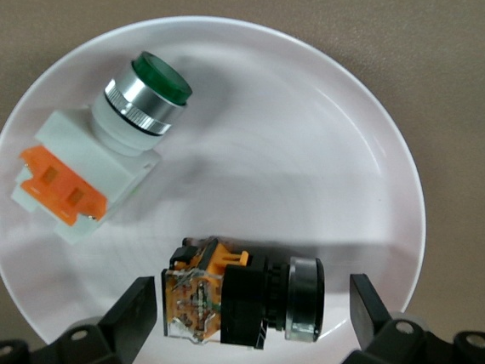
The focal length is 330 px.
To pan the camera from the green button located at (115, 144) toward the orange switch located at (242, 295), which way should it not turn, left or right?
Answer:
left
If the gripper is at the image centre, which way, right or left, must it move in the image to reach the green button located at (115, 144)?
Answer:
left
